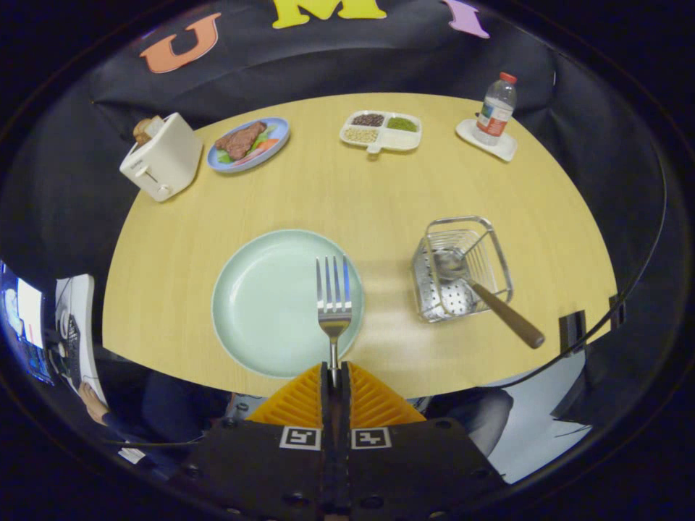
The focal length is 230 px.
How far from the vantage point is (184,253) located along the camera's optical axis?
1.124 feet

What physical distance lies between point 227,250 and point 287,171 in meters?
0.20

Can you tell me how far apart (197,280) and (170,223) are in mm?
185

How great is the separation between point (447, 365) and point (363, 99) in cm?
71.6

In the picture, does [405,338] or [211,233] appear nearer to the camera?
[405,338]

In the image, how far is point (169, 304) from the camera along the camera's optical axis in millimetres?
307

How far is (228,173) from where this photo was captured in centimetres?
41.1

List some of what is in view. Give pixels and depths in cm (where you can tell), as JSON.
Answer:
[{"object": "spoon", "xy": [482, 293]}, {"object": "wire cutlery holder", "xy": [462, 269]}, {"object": "pale green plate", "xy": [265, 304], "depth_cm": 28.7}, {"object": "fork", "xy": [334, 300]}]

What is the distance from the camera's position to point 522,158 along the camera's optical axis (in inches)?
14.29

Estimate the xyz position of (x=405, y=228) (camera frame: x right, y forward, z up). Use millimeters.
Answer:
(83, 323, 53)

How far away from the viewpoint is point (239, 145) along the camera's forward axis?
409 mm

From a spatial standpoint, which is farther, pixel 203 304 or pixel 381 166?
pixel 381 166

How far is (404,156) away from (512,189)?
0.22 meters

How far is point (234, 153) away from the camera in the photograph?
404 mm

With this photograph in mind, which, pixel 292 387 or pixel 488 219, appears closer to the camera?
pixel 292 387

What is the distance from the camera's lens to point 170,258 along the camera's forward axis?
1.122ft

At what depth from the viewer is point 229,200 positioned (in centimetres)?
37.7

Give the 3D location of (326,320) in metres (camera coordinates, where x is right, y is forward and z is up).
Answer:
(-0.014, 0.156, -0.047)
